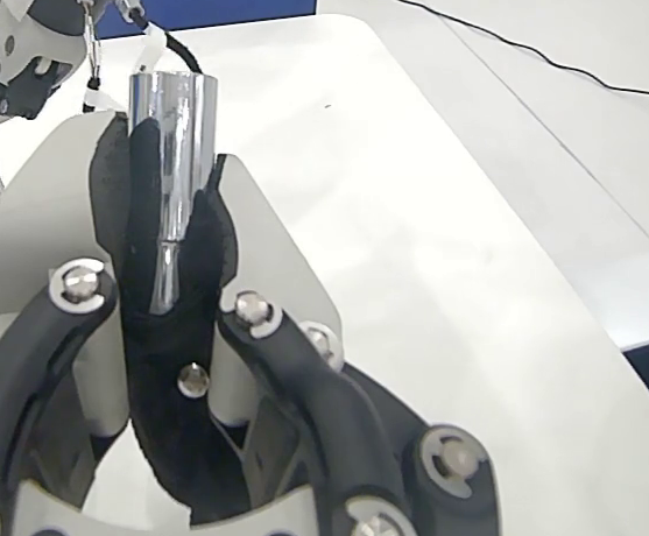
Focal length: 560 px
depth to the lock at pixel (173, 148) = 119 mm.
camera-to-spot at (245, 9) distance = 712 mm.
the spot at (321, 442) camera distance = 79 mm.
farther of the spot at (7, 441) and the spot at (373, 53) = The spot at (373, 53).
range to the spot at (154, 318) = 118 mm.
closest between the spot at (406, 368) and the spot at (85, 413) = The spot at (85, 413).
